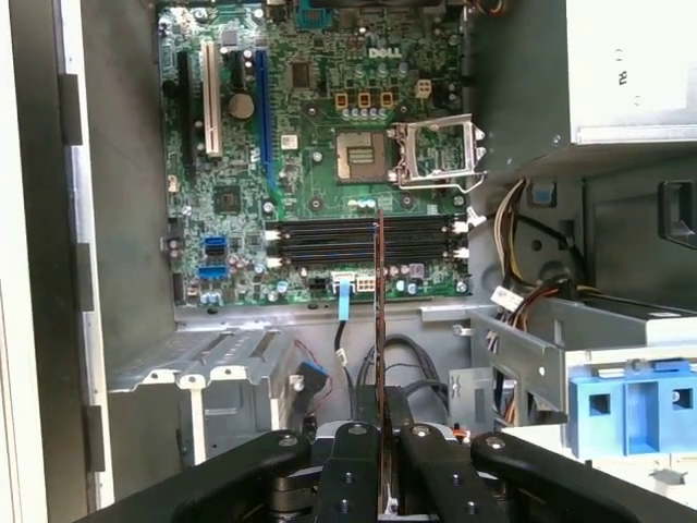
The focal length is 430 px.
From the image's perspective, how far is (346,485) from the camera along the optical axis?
85 mm

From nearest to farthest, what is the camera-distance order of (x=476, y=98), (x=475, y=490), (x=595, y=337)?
(x=475, y=490) → (x=595, y=337) → (x=476, y=98)

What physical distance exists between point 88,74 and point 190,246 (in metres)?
0.142

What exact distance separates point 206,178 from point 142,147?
53 mm

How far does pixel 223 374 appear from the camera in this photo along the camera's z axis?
0.215m

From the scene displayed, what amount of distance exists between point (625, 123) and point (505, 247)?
156 mm

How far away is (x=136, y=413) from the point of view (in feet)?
0.937

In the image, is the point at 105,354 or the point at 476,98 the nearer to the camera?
the point at 105,354

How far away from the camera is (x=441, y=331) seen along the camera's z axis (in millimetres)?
378

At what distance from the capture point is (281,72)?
34.9cm

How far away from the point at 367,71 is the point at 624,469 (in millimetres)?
322

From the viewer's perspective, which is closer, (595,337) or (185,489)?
(185,489)

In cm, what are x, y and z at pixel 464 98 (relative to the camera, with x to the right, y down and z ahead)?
(9.7, -14.2, 36.2)

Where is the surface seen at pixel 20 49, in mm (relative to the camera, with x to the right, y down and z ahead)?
(-146, -96, 188)

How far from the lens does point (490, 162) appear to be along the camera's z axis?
1.063ft

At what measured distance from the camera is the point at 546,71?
23.9cm

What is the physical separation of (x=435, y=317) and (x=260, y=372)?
0.591ft

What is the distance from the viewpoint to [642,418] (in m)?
0.219

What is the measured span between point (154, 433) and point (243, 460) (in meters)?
0.253

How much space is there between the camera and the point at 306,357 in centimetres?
37.0

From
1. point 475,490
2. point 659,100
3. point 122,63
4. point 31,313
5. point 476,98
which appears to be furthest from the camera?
point 476,98

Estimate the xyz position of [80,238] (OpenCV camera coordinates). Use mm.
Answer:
(-125, -13, 198)

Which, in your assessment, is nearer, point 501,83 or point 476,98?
point 501,83
